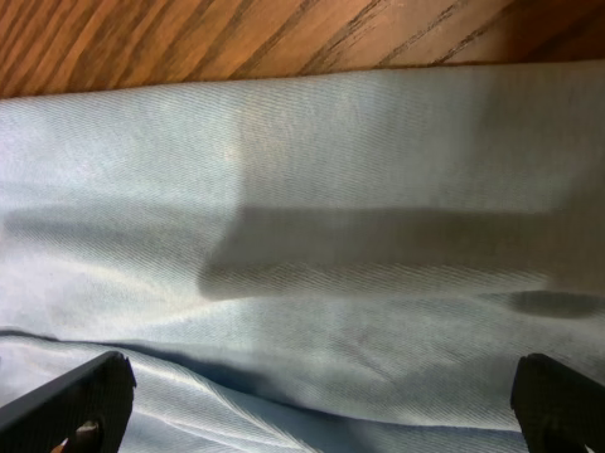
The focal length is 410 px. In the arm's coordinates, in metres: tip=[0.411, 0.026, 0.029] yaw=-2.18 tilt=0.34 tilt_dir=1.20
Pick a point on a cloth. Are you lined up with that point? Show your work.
Cloth: pixel (328, 238)
Going straight down, the gripper lands at: (360, 286)
Gap right in the image ≈ -0.011 m
Gap up in the image ≈ 0.014 m
Image right, in the arm's axes = (cos(yaw), sin(yaw)) = (cos(-2.18), sin(-2.18)) = (-0.572, -0.820)
Image up, in the arm's axes = (-sin(yaw), cos(yaw)) = (0.820, -0.572)
Move = gap right × image right + gap up × image up = -0.011 × (-0.572, -0.820) + 0.014 × (0.820, -0.572) = (0.018, 0.001) m
Target = tip + move = (0.411, 0.026) + (0.018, 0.001) = (0.429, 0.027) m
Distance to move = √(0.018² + 0.001²) = 0.018 m
Lined up (within 0.02 m)? 0.018 < 0.02, so yes
